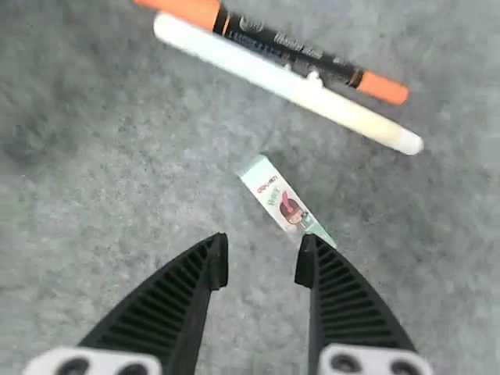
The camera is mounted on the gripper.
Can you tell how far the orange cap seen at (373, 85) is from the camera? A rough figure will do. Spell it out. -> eighteen centimetres
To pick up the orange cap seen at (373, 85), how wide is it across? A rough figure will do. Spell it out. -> one centimetre
